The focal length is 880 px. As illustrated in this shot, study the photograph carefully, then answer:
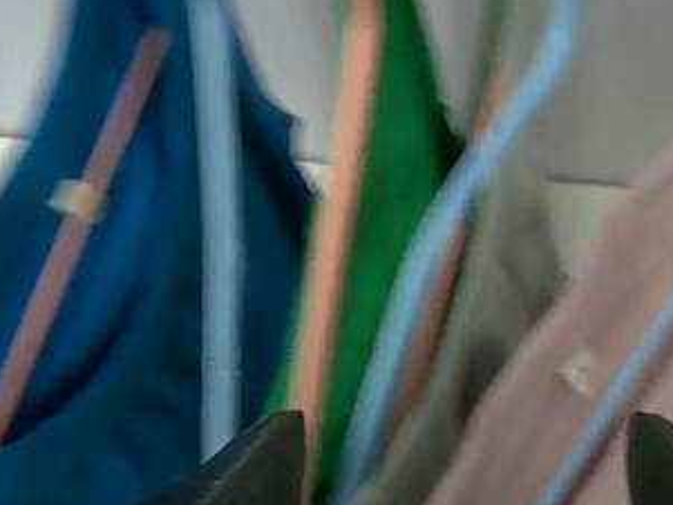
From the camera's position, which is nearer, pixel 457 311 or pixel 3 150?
pixel 457 311

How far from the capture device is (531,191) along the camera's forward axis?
0.921ft

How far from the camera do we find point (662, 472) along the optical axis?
11.3 centimetres

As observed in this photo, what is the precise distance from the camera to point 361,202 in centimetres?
24.4

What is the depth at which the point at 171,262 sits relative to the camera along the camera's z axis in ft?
1.120

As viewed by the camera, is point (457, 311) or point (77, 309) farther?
point (77, 309)

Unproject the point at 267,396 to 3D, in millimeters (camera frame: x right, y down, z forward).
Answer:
(-31, 66, 403)

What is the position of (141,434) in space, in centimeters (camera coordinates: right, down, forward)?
(-7.2, 6.9, 33.9)

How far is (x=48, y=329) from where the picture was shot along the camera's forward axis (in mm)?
310

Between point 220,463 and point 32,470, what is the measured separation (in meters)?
0.192

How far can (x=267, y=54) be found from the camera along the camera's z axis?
0.653m

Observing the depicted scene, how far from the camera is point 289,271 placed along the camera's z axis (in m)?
0.421

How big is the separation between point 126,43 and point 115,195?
5.4 cm

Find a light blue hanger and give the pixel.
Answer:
(633, 365)

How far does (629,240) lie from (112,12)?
0.195 m

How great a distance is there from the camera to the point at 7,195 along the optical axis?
30.3 cm

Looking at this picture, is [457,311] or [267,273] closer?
[457,311]

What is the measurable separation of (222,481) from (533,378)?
130 millimetres
